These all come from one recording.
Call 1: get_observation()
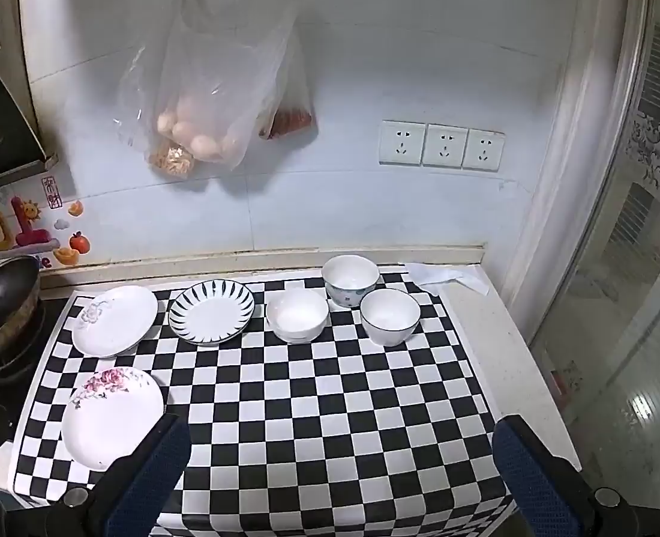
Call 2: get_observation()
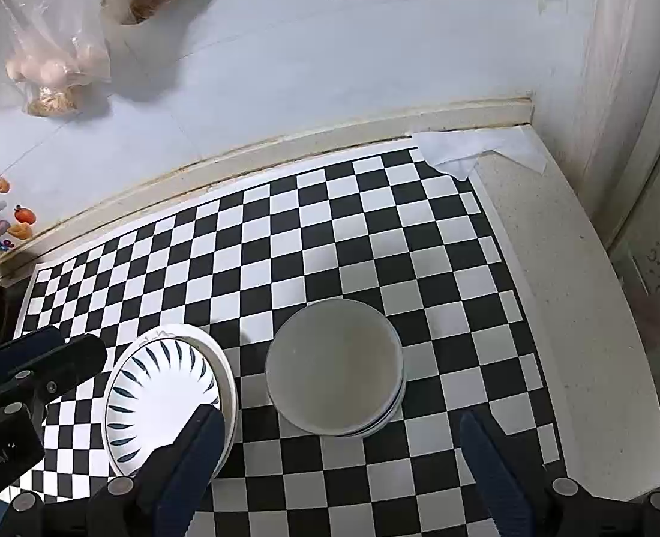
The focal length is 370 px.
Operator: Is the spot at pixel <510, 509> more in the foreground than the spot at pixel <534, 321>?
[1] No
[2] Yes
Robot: 2
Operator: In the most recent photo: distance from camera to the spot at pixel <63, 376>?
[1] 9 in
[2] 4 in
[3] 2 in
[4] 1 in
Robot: 2
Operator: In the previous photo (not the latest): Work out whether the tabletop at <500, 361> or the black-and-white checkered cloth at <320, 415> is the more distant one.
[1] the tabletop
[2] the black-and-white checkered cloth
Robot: 1
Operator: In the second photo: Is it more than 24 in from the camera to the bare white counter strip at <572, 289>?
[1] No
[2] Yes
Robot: 1
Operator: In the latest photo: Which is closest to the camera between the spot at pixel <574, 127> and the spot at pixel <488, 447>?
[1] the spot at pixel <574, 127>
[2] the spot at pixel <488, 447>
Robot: 2
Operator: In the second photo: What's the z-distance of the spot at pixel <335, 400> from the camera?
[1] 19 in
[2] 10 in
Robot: 2
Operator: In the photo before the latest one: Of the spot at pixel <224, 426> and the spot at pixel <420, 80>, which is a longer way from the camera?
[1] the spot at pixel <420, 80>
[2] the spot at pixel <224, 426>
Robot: 1
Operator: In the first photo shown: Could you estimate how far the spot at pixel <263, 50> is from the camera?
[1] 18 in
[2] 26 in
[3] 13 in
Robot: 1
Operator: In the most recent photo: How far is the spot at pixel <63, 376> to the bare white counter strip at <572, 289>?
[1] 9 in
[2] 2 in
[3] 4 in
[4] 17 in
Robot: 4
